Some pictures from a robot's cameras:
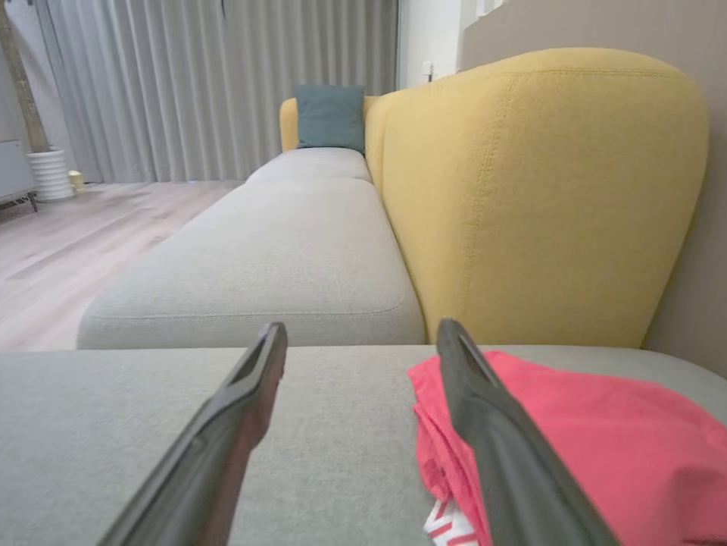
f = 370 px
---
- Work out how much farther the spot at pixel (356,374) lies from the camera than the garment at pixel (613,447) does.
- about 16.1 centimetres
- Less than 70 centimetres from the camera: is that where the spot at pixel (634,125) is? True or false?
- true
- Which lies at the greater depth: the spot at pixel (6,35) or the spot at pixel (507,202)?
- the spot at pixel (6,35)
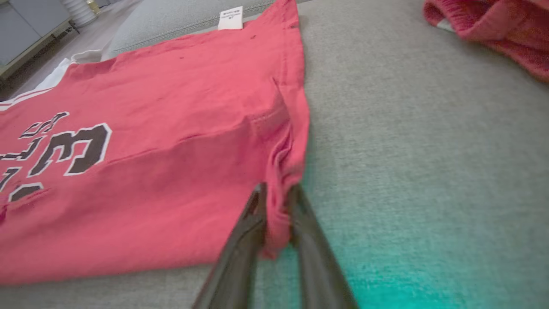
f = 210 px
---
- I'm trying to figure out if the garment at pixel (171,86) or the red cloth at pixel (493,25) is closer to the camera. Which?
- the red cloth
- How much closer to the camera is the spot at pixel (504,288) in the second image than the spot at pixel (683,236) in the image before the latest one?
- 40.7 centimetres
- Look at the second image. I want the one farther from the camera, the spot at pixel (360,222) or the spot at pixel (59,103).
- the spot at pixel (59,103)
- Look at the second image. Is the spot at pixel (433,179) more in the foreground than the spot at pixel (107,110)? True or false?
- true
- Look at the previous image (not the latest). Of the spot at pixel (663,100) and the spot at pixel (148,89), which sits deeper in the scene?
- the spot at pixel (148,89)
